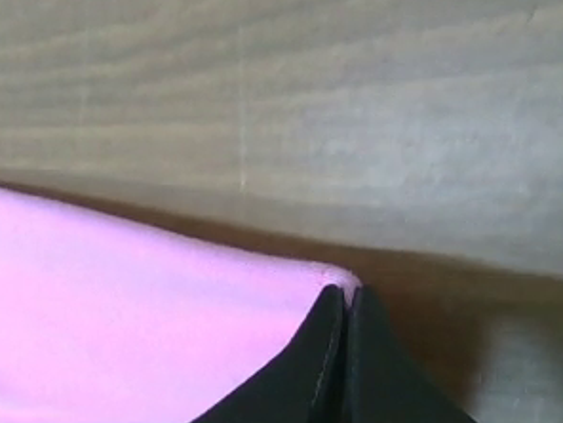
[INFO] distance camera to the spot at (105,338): 25.2 centimeters
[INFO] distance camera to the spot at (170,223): 22.7 centimeters
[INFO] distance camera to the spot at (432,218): 16.6 centimeters
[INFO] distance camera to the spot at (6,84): 28.3 centimeters
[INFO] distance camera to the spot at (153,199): 23.2 centimeters
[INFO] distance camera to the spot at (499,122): 15.4 centimeters
